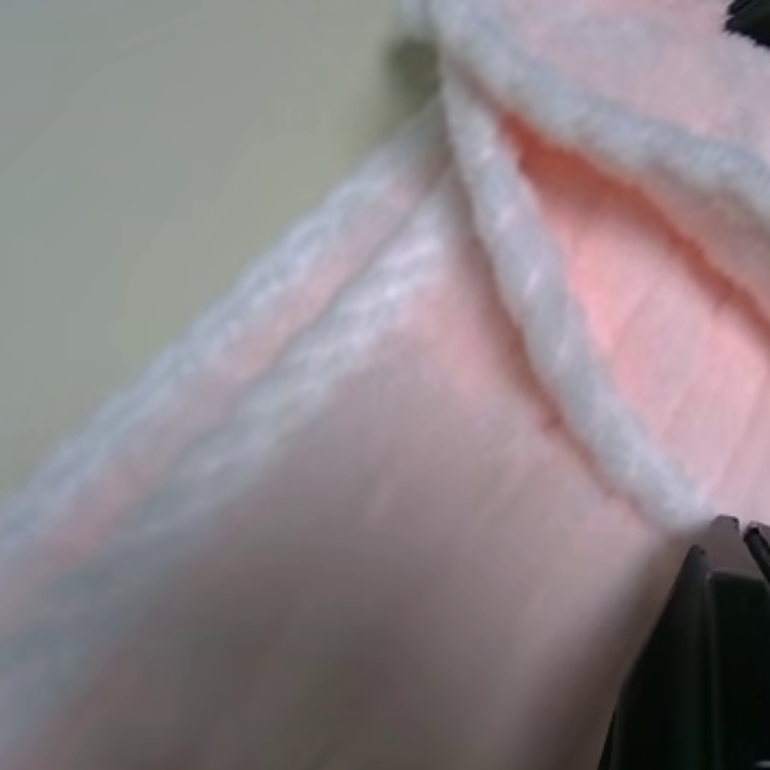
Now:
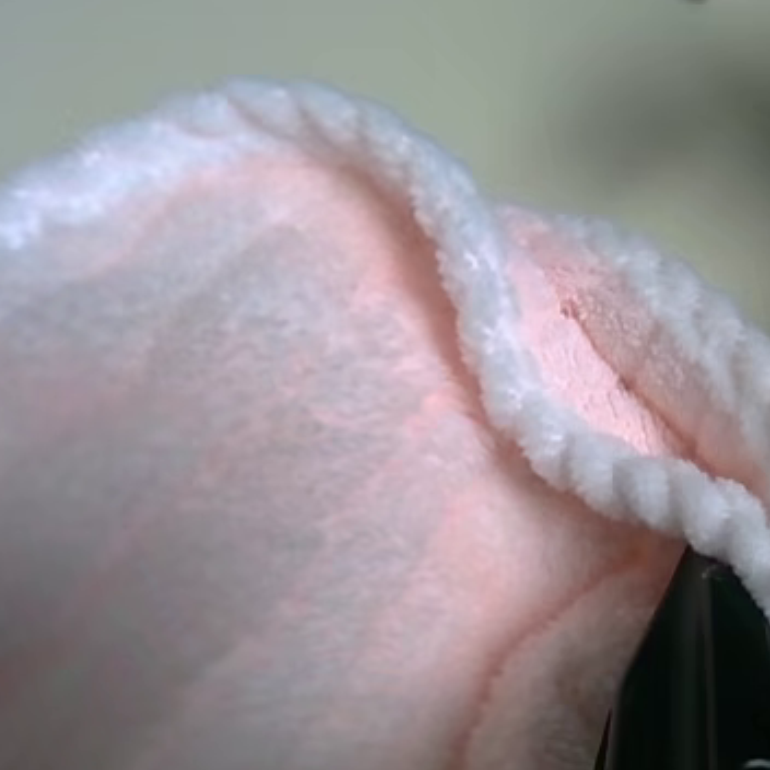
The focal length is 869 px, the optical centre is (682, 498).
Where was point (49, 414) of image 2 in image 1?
[368, 109]
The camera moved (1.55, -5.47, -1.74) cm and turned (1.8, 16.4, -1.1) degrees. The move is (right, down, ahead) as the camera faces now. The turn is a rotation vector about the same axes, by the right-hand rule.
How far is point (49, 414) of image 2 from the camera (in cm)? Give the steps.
Same point in image 1: (368, 109)
Lens distortion: too large to triangulate
Depth ≈ 15.9 cm
